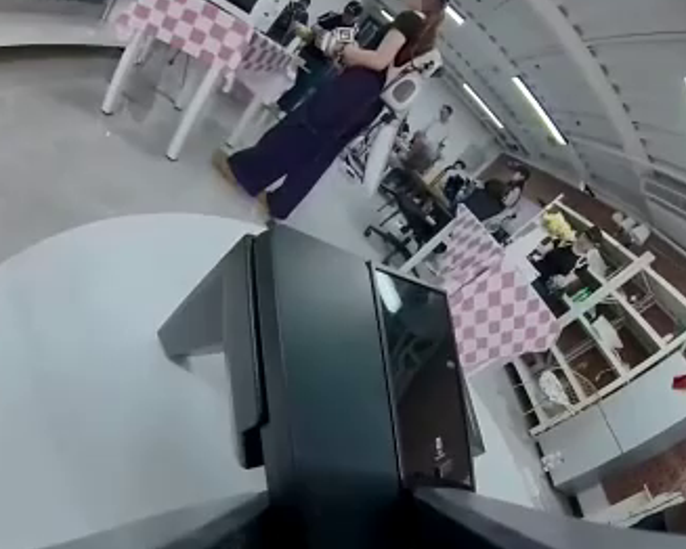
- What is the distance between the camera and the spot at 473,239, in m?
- Roughly 1.628 meters.
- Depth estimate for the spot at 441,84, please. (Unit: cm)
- The camera is 496.6 centimeters from the spot at 441,84.
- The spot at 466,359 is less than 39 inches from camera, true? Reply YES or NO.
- NO.
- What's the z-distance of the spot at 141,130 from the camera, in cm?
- Maybe 159.5 centimeters.
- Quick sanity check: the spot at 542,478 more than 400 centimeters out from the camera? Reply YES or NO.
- NO.
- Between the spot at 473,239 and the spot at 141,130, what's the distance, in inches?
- 74.9 inches or so.
